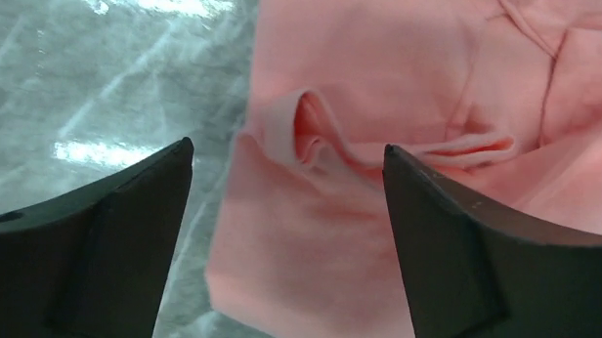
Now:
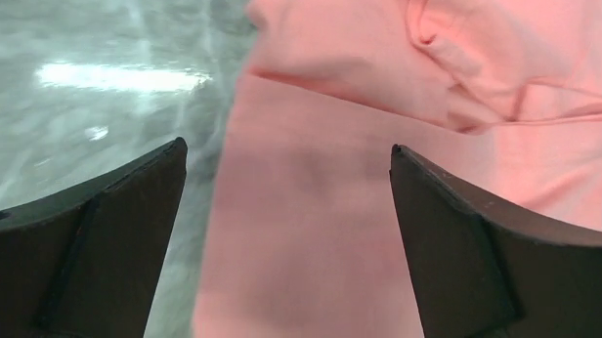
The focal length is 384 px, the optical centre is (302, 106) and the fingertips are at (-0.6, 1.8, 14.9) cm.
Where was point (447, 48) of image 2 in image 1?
out of view
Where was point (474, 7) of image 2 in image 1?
out of view
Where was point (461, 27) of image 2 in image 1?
out of view
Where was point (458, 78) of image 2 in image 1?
[506, 6]
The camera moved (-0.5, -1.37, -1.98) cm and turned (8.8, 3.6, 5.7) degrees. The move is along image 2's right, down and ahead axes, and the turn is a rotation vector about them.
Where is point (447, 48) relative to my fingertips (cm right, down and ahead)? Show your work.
Match in image 1: out of view, so can't triangulate
Depth ~ 21.6 cm
Right of the camera = (x - centre x) * depth / focal length = (447 - 302) * 21.6 / 384 = 8.2 cm
Down from the camera = (y - centre y) * depth / focal length = (48 - 106) * 21.6 / 384 = -3.3 cm
From the fingertips = (right, down, depth) - fingertips = (8.2, -3.3, 21.6) - (-0.6, 1.8, 14.9) = (8.8, -5.1, 6.7) cm
Would closing now pinch that exact spot? no
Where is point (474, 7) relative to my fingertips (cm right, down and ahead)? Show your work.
Match in image 1: out of view, so can't triangulate
Depth ~ 22.4 cm
Right of the camera = (x - centre x) * depth / focal length = (474 - 302) * 22.4 / 384 = 10.0 cm
Down from the camera = (y - centre y) * depth / focal length = (7 - 106) * 22.4 / 384 = -5.8 cm
From the fingertips = (right, down, depth) - fingertips = (10.0, -5.8, 22.4) - (-0.6, 1.8, 14.9) = (10.6, -7.6, 7.5) cm
Would closing now pinch that exact spot? no
